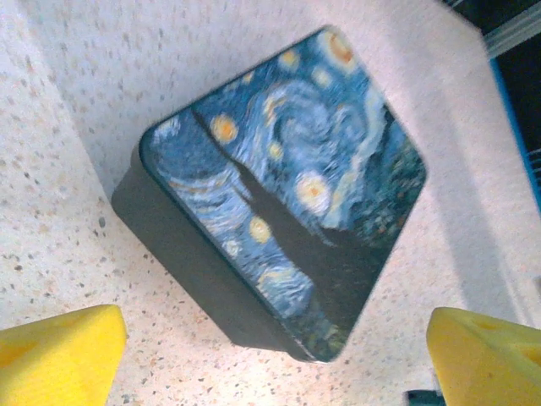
The box at pixel column 287, row 178 sits 159 millimeters from the camera.
The scene depth at the spot at column 510, row 186 is 541 millimeters.
In camera coordinates, the spot at column 102, row 330 has a depth of 83 millimeters.
From the lens, the spot at column 241, row 51 is about 271 millimeters away.
